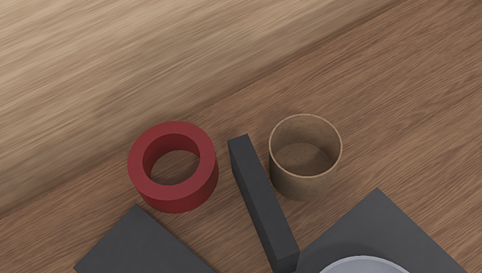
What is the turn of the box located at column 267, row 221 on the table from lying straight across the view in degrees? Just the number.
69
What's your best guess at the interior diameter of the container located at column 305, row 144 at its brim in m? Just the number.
0.09
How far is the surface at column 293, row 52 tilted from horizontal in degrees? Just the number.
90
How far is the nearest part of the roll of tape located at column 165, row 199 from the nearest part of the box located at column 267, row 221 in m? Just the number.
0.02
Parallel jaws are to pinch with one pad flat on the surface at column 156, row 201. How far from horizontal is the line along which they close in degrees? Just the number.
1
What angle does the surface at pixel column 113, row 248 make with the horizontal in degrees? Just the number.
0
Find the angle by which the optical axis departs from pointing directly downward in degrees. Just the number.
30
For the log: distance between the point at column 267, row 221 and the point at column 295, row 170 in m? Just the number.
0.14
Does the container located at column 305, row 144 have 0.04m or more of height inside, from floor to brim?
yes
